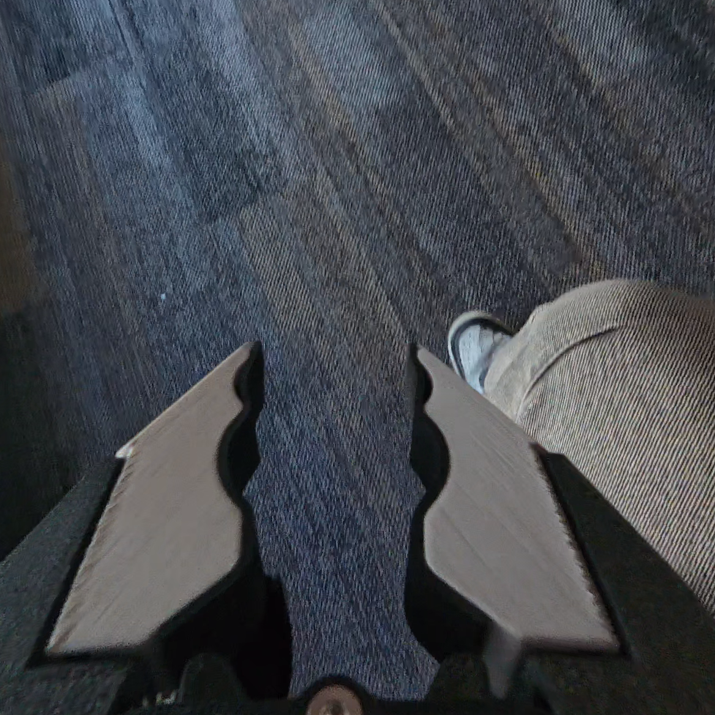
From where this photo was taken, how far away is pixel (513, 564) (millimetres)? 71 millimetres
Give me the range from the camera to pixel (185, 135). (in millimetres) 1014 millimetres
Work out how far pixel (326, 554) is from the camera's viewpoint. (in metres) 0.721 metres
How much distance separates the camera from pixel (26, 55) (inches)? 45.0 inches
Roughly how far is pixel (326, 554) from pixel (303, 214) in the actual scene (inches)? 23.4 inches
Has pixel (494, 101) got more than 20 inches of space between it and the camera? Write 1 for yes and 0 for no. 1
